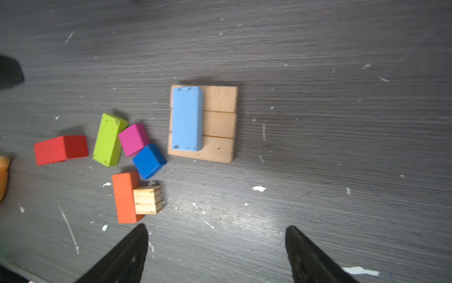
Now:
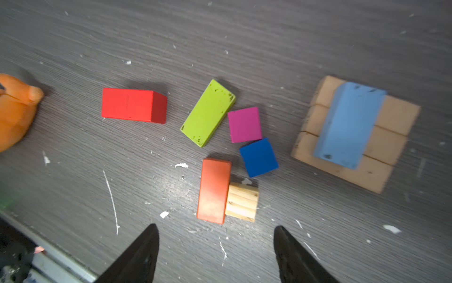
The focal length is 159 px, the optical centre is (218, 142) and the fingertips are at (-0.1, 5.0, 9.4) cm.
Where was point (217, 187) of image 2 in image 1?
[125, 195]
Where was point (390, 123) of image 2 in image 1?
[221, 106]
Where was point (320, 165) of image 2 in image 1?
[185, 154]
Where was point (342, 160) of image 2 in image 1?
[185, 146]
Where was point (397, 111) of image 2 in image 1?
[222, 95]
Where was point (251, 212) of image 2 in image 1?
[152, 206]
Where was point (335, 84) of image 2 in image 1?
[173, 90]
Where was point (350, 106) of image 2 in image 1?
[180, 104]
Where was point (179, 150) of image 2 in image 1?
[102, 173]
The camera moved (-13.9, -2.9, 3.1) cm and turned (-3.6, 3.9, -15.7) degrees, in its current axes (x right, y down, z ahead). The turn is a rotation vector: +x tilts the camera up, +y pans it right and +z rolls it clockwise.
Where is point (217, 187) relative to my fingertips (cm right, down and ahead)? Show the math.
Same point in image 1: (125, 195)
Lens distortion: small
Without the rotation = (125, 195) rotated by (3.6, -3.9, 15.7) degrees = (101, 157)
Shift in x = 101 − 217 = -116 px
Pixels from centre = 101 − 218 = -117 px
Depth = (focal length × move right − pixels from centre × move ahead) ÷ shift = (159 × (-13.9) − (-117) × 3.1) ÷ (-116) = (-2210.1 − (-362.7)) ÷ (-116) = -1847.4 ÷ (-116) = 15.9 cm
Right of the camera ≈ -0.1 cm
Down from the camera ≈ 4.3 cm
Offset = (right, down, depth) − fingertips = (-0.1, 4.3, 15.9) − (-0.1, 5.0, 9.4) = (0.0, -0.7, 6.5) cm
Between the fingers? no
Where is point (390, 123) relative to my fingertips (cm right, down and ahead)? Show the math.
Same point in image 1: (221, 106)
Lens distortion: small
Without the rotation = (221, 106) rotated by (3.6, -3.9, 15.7) degrees = (221, 96)
Shift in x = 221 − 390 = -169 px
Pixels from centre = 221 − 218 = 3 px
Depth = (focal length × move right − pixels from centre × move ahead) ÷ shift = (159 × (-13.9) − 3 × 3.1) ÷ (-169) = (-2210.1 − 9.3) ÷ (-169) = -2219.4 ÷ (-169) = 13.1 cm
Right of the camera ≈ 14.4 cm
Down from the camera ≈ -1.4 cm
Offset = (right, down, depth) − fingertips = (14.4, -1.4, 13.1) − (-0.1, 5.0, 9.4) = (14.5, -6.4, 3.7) cm
Between the fingers? no
